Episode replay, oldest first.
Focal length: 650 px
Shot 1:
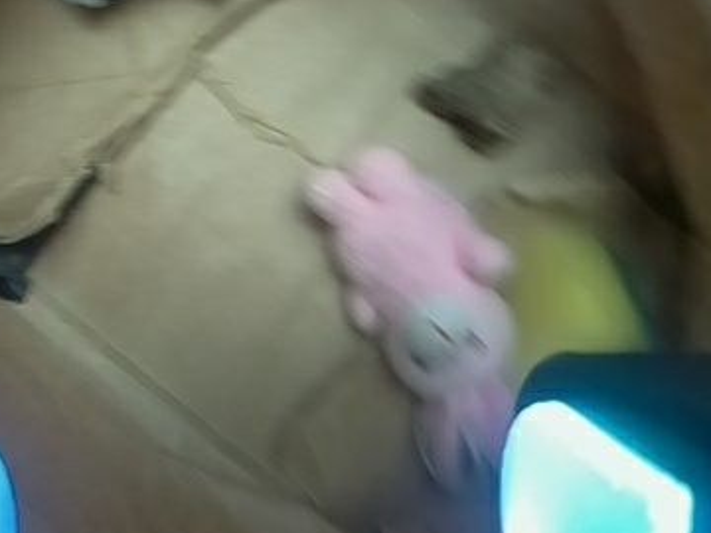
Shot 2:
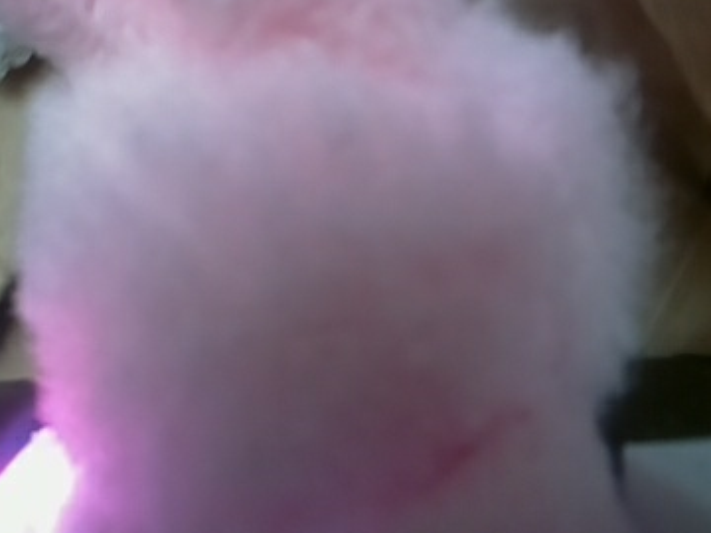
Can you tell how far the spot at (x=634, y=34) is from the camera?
17.5 centimeters

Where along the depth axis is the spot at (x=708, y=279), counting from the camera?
18.3 centimeters

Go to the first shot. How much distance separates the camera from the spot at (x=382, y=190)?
19.1 centimeters

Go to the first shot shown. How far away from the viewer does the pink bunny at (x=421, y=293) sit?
19.3 centimeters

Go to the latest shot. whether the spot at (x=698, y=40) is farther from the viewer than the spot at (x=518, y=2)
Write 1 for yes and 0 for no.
0

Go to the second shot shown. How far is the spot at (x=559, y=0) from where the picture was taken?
17.5 centimeters

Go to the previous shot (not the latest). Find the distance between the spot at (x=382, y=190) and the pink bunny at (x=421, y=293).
3.1 centimeters

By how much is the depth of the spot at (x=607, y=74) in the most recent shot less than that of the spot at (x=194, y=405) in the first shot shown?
4.1 centimeters

